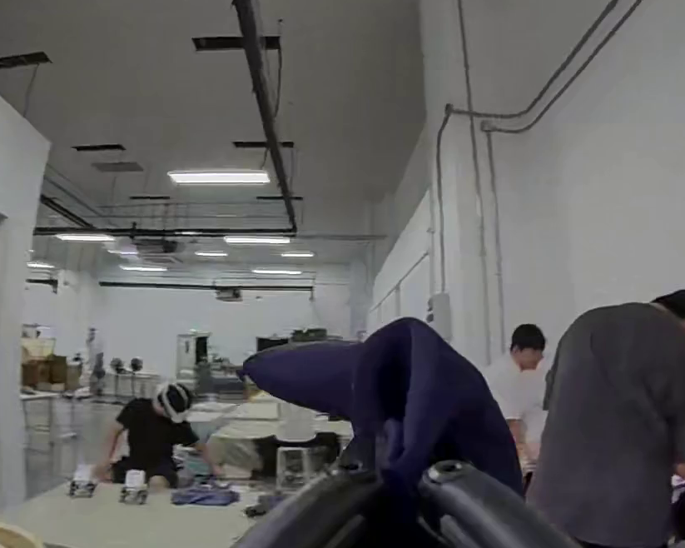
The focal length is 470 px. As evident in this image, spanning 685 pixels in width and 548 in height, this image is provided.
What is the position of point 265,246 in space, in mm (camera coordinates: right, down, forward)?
(-1353, -472, 8195)

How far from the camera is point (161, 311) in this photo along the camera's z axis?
7806 mm

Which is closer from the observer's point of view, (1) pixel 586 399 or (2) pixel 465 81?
(1) pixel 586 399

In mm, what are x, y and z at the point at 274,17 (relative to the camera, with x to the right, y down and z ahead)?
(-902, -3069, 5171)

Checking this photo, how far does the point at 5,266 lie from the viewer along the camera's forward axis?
309.3 cm

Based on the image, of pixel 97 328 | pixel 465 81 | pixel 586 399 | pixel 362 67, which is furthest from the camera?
pixel 97 328

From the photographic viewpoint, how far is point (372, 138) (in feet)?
27.04

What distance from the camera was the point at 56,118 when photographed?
23.608 ft

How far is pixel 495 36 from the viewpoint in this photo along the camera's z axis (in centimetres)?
384.9

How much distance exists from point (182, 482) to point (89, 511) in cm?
87.8

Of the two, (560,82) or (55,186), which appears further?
(55,186)

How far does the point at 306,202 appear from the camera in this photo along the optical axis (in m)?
8.59

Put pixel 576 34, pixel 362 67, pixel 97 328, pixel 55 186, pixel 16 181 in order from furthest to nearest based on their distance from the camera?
pixel 55 186 > pixel 97 328 > pixel 362 67 > pixel 16 181 > pixel 576 34

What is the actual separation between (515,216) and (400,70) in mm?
3634

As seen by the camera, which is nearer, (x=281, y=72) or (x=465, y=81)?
(x=465, y=81)

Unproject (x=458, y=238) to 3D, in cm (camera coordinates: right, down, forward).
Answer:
(90.2, -27.2, 361.2)

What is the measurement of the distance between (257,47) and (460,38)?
6.019ft

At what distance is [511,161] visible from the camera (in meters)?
3.65

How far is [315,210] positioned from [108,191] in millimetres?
4393

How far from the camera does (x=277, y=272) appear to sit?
808.3cm

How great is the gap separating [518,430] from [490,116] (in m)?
2.54

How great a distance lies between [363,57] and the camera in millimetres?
5969

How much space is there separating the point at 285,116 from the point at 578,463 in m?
7.32
